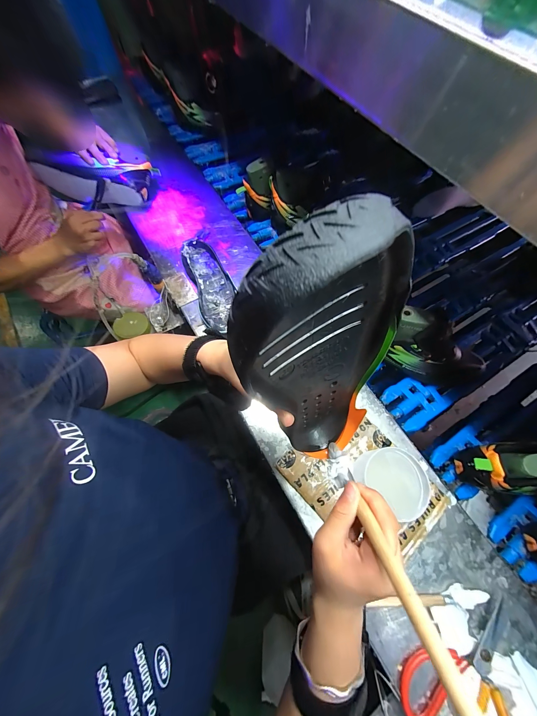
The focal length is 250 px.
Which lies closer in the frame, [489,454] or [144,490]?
[144,490]

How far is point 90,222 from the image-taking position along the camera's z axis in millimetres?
614

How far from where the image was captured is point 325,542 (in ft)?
0.64

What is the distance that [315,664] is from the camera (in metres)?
0.20

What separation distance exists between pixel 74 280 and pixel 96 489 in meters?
0.74

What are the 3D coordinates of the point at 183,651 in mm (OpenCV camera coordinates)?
(-61, 217, 174)

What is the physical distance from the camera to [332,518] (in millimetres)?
199

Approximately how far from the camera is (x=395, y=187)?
0.83 m

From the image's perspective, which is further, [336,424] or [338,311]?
[336,424]

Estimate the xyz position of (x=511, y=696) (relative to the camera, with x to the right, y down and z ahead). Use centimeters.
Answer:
(30.3, 42.2, 27.7)

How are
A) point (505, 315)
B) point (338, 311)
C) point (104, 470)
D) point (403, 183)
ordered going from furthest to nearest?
1. point (403, 183)
2. point (505, 315)
3. point (104, 470)
4. point (338, 311)

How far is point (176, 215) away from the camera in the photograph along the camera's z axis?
66.7 cm

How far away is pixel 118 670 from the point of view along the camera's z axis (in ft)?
0.47

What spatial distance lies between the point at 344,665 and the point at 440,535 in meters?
0.28

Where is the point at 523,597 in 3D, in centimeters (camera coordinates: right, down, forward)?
(38.6, 36.2, 34.1)

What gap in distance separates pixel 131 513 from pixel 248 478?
30.9 centimetres

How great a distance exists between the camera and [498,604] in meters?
0.33

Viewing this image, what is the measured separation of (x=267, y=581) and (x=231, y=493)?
0.641 ft

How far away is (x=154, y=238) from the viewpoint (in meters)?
0.64

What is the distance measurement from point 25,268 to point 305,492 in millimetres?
789

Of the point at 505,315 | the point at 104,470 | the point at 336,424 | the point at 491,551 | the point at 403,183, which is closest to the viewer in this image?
the point at 104,470

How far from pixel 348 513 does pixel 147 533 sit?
0.17 m

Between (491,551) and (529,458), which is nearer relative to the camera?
(529,458)
